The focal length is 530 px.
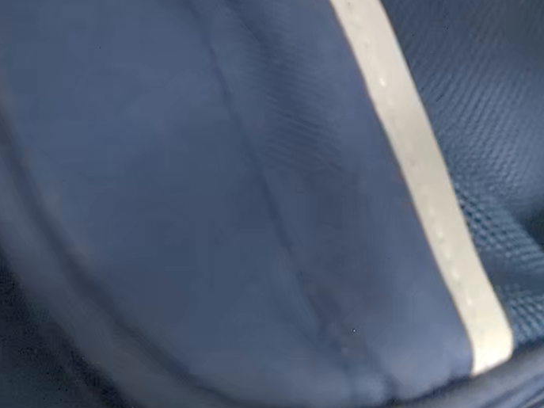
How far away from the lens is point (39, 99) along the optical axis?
77 mm

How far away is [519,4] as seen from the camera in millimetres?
130

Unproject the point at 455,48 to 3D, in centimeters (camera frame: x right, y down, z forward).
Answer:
(4.7, -3.7, 12.6)

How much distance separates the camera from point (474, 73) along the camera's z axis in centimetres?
12.7

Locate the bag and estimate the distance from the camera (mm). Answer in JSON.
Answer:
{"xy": [125, 76], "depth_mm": 80}

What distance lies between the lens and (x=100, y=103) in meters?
0.079

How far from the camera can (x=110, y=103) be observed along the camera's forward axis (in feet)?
0.261

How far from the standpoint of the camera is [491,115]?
12.8 cm

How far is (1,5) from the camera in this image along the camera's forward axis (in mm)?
76

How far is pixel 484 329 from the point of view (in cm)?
8.5
